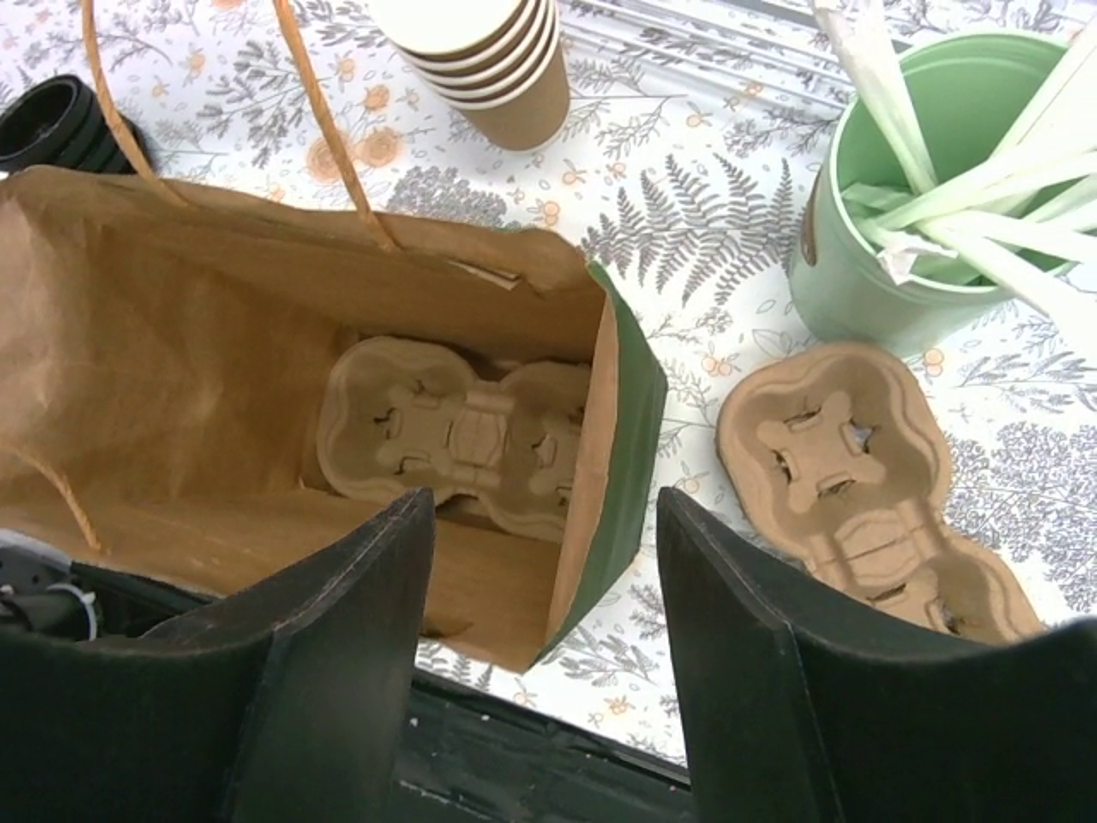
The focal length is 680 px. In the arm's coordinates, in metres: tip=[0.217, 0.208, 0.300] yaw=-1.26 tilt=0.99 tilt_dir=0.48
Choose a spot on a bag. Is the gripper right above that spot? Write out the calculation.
Bag: pixel (257, 326)
Going straight down, the gripper lands at: (573, 502)
Error right in the picture: about -0.199 m
Error up in the picture: about 0.088 m
Picture right, in the arm's axes = (cos(yaw), sin(yaw)) = (cos(-1.26), sin(-1.26)) = (0.306, -0.952)
Picture up, in the arm's axes = (-sin(yaw), cos(yaw)) = (0.952, 0.306)
Move = error right * picture right + error up * picture up = -0.199 * (0.306, -0.952) + 0.088 * (0.952, 0.306) = (0.023, 0.216) m
New position = tip + move = (0.217, 0.208) + (0.023, 0.216) = (0.240, 0.424) m
Length of the move = sqrt(0.023^2 + 0.216^2) = 0.217 m
Lined up (within 0.02 m)? 0.217 >= 0.02, so no
